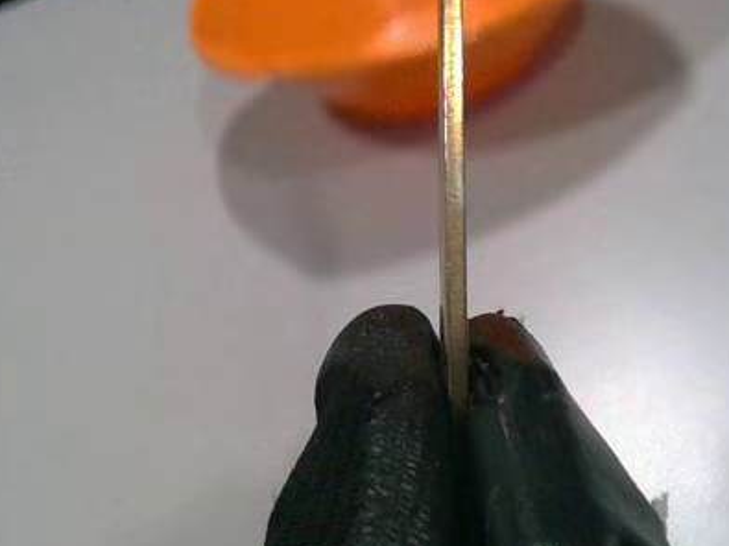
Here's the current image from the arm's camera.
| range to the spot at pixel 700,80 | 273 mm. |
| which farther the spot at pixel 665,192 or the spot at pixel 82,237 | The spot at pixel 82,237. |
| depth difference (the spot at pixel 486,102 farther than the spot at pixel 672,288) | 90 mm. |
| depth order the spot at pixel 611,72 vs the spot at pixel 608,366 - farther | The spot at pixel 611,72. |
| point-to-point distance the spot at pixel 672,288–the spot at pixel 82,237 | 243 mm. |
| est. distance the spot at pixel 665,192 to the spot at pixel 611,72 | 74 mm. |
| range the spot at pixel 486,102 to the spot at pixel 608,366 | 140 mm. |
